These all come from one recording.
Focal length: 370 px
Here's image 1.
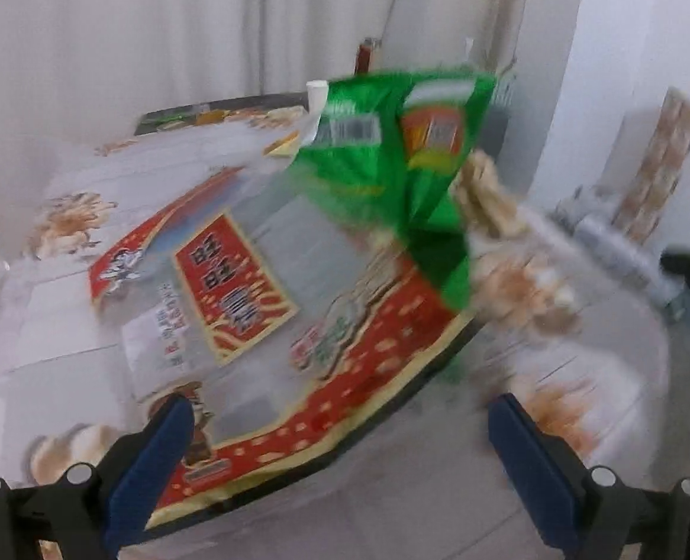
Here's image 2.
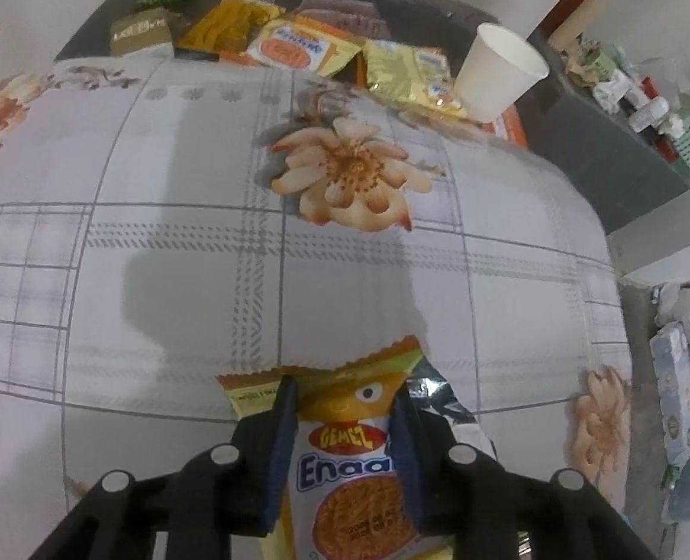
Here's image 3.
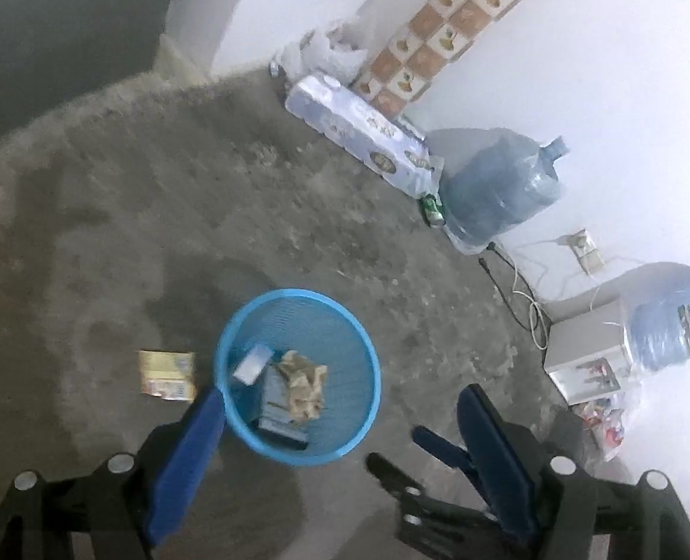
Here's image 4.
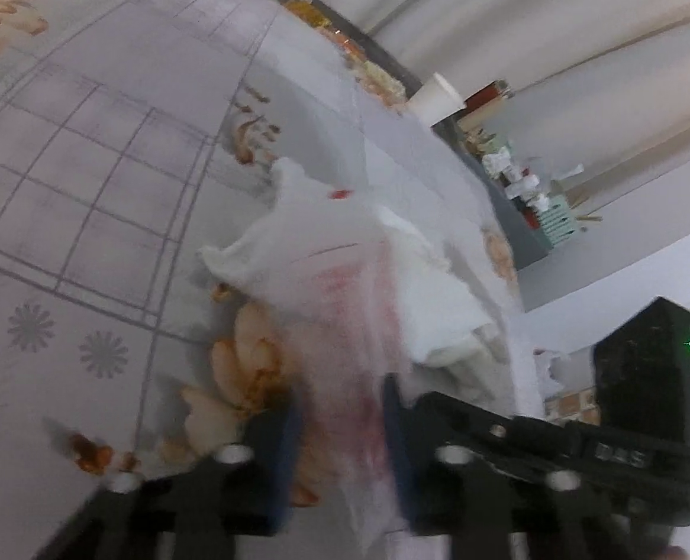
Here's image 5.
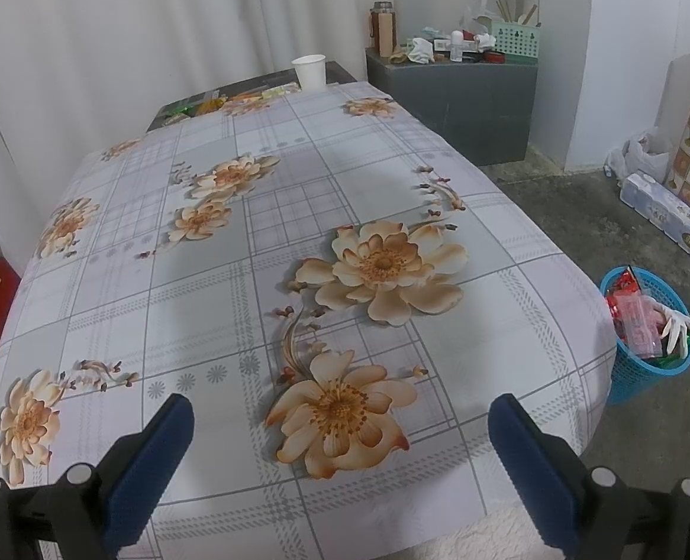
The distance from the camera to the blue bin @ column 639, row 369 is 0.484 meters.
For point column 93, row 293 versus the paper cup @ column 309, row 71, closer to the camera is point column 93, row 293.
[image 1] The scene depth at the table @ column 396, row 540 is 0.143 meters.
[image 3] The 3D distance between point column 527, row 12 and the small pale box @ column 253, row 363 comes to 1.194 meters.
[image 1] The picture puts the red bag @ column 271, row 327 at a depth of 0.197 meters.
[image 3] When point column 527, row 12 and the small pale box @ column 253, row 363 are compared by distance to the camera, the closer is the small pale box @ column 253, row 363.
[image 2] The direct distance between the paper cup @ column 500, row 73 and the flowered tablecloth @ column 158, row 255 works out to 0.300 meters.
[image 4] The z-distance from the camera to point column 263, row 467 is 0.073 meters.
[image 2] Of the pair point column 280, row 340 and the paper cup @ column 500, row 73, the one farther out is the paper cup @ column 500, row 73.
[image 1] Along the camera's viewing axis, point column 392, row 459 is 0.178 meters out.
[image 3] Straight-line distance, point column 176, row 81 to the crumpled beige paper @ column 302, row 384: 0.855 meters.
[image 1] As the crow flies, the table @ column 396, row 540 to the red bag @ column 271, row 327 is 0.132 meters.
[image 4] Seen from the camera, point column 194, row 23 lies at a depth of 0.201 meters.
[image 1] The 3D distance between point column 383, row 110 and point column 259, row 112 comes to 0.671 meters.
